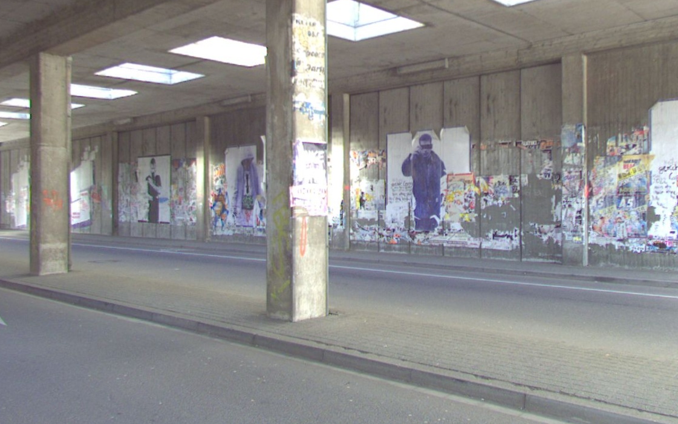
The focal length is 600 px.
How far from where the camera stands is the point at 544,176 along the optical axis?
13.4 m

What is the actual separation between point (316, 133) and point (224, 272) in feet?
23.2

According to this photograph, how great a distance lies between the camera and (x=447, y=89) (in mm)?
15157

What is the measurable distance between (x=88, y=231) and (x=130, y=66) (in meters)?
14.3

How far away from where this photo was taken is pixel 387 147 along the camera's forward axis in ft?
54.3

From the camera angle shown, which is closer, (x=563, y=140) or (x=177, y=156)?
(x=563, y=140)

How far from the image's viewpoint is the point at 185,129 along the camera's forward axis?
23.7m

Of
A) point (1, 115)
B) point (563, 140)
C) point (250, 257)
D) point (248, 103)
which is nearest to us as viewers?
point (563, 140)

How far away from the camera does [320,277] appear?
693 cm

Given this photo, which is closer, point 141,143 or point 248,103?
point 248,103

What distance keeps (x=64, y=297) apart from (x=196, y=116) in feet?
46.4

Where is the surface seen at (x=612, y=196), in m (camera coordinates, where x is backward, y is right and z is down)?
(-12.32, 5.74, -0.31)

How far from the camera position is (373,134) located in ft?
55.6

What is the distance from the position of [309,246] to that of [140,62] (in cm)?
1026

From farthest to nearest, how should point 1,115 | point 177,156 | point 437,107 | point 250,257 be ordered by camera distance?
point 1,115
point 177,156
point 250,257
point 437,107

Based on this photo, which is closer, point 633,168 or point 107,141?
point 633,168

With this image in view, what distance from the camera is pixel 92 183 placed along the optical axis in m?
29.2

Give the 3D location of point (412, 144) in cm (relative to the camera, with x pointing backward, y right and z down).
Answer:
(-1598, 198, -174)

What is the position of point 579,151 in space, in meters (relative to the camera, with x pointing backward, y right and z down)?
(-12.58, 5.14, -1.26)

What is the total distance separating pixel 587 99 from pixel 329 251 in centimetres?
816

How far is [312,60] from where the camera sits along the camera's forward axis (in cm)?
682

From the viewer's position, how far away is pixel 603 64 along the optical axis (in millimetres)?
12315

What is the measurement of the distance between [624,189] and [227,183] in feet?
45.1
